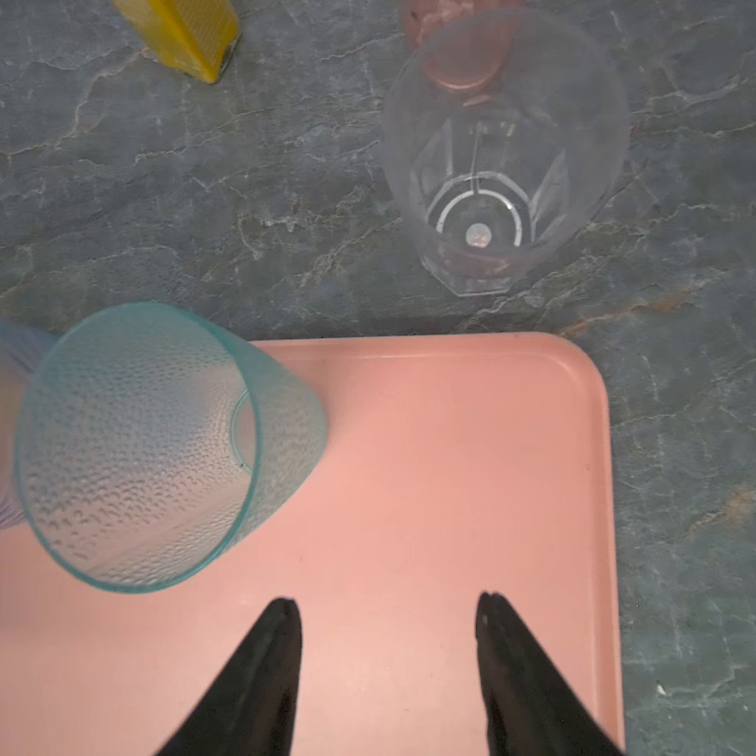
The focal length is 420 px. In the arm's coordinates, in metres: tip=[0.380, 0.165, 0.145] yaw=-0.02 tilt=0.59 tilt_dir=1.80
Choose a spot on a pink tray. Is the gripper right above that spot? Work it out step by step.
Pink tray: at (456, 497)
Spot straight below the gripper: (421, 504)
Offset right in the image ~ 0.018 m
Offset up in the image ~ 0.004 m
Image right, in the arm's axes = (cos(yaw), sin(yaw)) = (cos(-0.02), sin(-0.02)) = (1.000, -0.020)
Image up, in the arm's axes = (-sin(yaw), cos(yaw)) = (0.020, 1.000)
Move = offset right * image right + offset up * image up = 0.018 * (1.000, -0.020) + 0.004 * (0.020, 1.000) = (0.018, 0.004) m
Goal = tip + move = (0.380, 0.165) + (0.018, 0.004) = (0.398, 0.169) m
Distance to move = sqrt(0.018**2 + 0.004**2) = 0.018 m
Lined up (within 0.02 m)? 0.018 < 0.02, so yes
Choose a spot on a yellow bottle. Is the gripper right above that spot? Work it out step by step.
Yellow bottle: at (187, 29)
Spot straight below the gripper: (421, 504)
Offset right in the image ~ -0.120 m
Offset up in the image ~ 0.237 m
Image right, in the arm's axes = (cos(yaw), sin(yaw)) = (cos(-0.02), sin(-0.02)) = (1.000, -0.020)
Image up, in the arm's axes = (-sin(yaw), cos(yaw)) = (0.020, 1.000)
Move = offset right * image right + offset up * image up = -0.120 * (1.000, -0.020) + 0.237 * (0.020, 1.000) = (-0.115, 0.239) m
Goal = tip + move = (0.380, 0.165) + (-0.115, 0.239) = (0.265, 0.404) m
Distance to move = sqrt((-0.115)**2 + 0.239**2) = 0.265 m
Lined up (within 0.02 m)? 0.265 >= 0.02, so no
